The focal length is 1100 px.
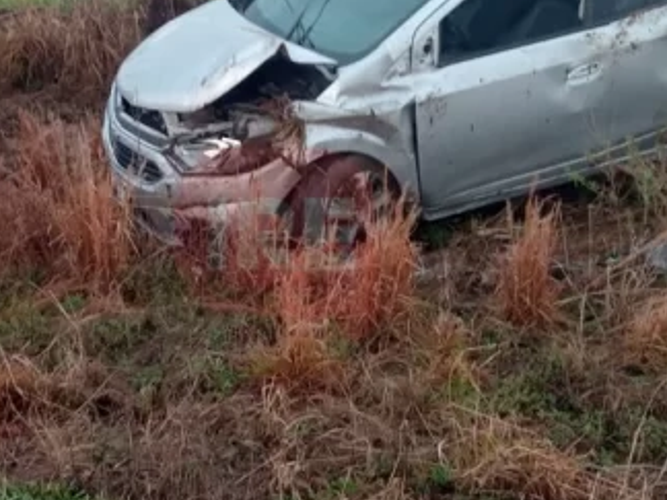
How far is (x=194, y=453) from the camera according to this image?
393 cm

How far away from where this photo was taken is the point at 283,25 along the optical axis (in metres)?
6.42

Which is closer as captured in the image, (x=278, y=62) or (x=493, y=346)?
(x=493, y=346)

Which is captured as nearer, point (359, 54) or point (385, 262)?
point (385, 262)

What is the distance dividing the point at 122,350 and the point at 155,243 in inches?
42.6

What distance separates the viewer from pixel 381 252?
4955 mm

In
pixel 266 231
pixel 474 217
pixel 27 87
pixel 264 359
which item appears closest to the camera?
pixel 264 359

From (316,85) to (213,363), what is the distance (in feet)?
6.01

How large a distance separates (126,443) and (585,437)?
171 centimetres

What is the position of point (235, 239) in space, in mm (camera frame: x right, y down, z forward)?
(-477, -50, 5331)

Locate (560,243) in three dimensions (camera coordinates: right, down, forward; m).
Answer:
(1.28, -0.03, 6.23)

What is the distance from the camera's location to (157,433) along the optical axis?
4.09m

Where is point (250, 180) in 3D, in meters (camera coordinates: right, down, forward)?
(-0.43, -0.36, 5.62)

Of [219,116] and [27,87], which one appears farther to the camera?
[27,87]

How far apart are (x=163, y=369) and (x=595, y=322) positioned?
6.55 ft

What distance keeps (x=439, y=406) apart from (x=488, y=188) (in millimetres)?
2335

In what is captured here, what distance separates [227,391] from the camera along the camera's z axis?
14.6 ft

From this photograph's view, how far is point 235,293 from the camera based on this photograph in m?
5.29

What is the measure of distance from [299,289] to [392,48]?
167cm

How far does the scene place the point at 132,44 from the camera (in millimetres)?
9323

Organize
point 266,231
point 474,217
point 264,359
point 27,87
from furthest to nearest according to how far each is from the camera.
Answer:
point 27,87, point 474,217, point 266,231, point 264,359

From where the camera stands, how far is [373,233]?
5.05m

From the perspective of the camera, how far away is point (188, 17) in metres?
7.02
